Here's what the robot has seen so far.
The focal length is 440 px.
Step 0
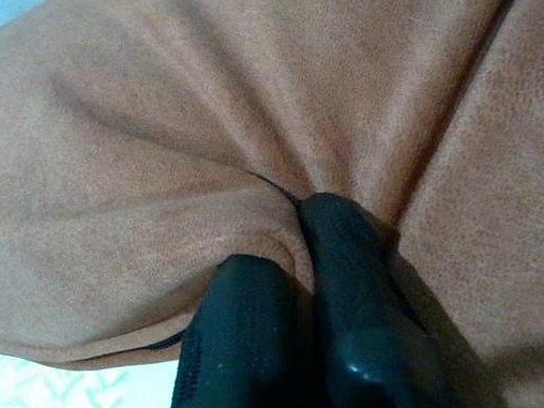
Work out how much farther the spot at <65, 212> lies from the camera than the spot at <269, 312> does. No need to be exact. Approximately 40 millimeters.
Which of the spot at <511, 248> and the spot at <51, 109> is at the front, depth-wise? The spot at <511, 248>.
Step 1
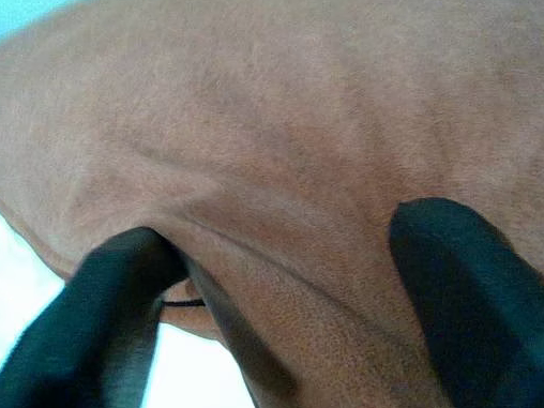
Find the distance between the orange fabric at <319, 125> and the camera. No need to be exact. Approximately 117 millimeters.
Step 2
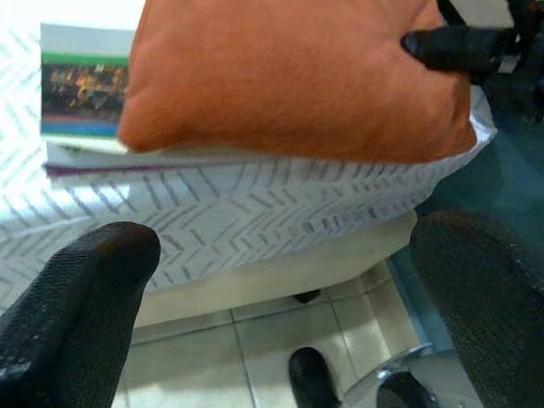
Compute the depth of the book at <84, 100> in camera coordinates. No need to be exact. Approximately 301 millimeters.
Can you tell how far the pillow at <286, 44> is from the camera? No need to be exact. Approximately 253 millimeters.
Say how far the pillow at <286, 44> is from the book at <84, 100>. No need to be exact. Approximately 150 millimeters.
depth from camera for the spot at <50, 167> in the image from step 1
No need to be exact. Approximately 148 millimeters.
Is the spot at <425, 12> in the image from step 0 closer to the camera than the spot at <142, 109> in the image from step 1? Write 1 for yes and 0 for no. 1
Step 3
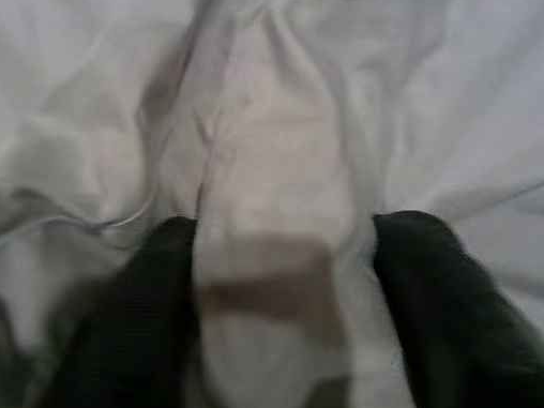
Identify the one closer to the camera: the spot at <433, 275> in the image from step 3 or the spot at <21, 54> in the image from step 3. The spot at <433, 275> in the image from step 3.
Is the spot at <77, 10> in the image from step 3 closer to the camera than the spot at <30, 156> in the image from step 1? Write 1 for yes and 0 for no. 1
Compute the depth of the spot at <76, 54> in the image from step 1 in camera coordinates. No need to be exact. Approximately 172 millimeters.
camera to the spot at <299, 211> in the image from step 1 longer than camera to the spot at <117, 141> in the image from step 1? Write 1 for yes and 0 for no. 0
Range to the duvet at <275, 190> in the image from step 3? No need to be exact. Approximately 81 millimeters.
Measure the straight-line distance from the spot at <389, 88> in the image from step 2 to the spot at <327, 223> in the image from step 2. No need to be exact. Approximately 204 millimeters.
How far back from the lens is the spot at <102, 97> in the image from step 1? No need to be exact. Approximately 149 millimeters.
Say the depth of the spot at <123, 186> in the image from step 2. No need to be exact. Approximately 301 millimeters.
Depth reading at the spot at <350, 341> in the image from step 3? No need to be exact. Approximately 73 millimeters.
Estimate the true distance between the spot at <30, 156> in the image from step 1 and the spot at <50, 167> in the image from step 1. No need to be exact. Approximately 17 millimeters.
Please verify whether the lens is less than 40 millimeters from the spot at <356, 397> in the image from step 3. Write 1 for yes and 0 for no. 0
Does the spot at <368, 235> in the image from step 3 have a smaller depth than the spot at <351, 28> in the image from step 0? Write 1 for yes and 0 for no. 1
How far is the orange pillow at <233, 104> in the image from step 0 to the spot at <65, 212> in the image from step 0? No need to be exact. Approximately 50 millimeters.
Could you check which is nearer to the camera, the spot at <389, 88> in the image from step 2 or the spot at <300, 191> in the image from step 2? The spot at <389, 88> in the image from step 2.
